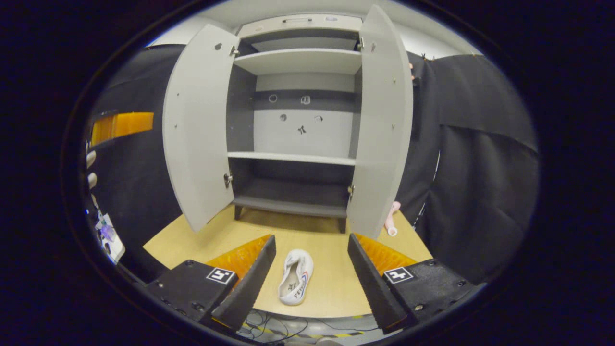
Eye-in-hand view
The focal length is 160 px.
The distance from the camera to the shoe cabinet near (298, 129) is 733 mm.
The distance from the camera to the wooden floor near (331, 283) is 345 mm.
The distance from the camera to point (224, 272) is 66 mm.
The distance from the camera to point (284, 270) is 358 mm.
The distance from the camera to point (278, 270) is 391 mm.
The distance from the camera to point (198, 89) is 285 mm.
